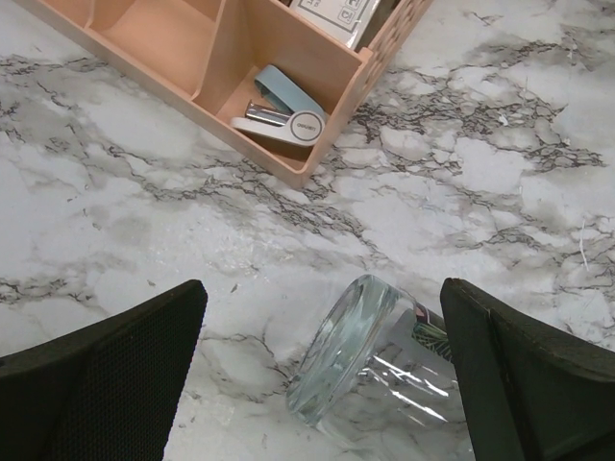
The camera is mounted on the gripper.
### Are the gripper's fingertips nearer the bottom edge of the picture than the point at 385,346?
nope

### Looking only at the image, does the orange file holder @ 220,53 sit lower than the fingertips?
nope

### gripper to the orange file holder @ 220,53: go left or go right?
left

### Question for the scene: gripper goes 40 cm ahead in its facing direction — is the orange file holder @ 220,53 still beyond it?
nope

